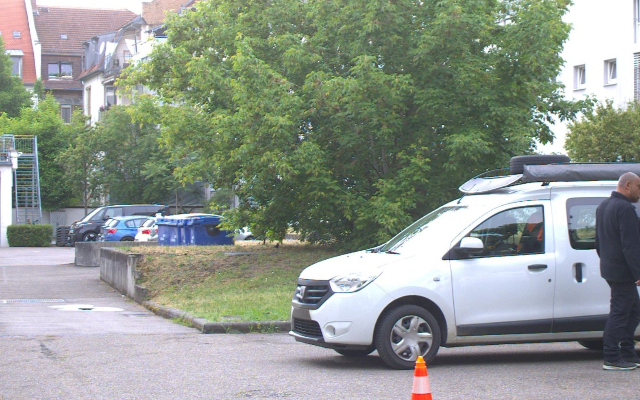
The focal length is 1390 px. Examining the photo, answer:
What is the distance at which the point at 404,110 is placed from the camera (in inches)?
937

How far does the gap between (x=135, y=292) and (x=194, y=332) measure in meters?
7.58

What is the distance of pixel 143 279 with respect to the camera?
82.5ft

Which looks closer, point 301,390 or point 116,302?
point 301,390

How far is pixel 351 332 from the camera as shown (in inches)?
504

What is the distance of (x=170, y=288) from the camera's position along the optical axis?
79.7ft

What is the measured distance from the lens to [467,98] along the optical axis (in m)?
23.8

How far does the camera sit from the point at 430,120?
24.8 metres

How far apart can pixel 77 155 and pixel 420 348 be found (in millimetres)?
66404

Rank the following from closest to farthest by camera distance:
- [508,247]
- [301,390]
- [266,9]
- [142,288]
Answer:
[301,390]
[508,247]
[142,288]
[266,9]

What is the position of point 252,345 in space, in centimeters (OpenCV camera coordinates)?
(-80, 173, 1665)

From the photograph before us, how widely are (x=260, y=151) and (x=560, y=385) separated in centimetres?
1244

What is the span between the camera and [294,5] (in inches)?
1047

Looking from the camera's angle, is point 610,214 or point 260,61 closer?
point 610,214

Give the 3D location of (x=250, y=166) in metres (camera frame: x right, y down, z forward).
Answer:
(-1.30, -0.62, 25.97)

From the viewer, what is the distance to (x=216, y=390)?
11767 mm

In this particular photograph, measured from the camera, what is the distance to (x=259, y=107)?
24.3 meters

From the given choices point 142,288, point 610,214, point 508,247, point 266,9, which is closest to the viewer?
point 610,214

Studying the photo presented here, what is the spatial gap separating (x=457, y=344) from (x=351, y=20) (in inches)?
477

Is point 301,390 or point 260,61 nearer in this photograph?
point 301,390

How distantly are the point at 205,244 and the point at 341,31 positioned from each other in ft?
30.6

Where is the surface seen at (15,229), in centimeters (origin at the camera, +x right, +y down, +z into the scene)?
(-1436, 136, 6562)

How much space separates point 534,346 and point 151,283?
40.8 feet
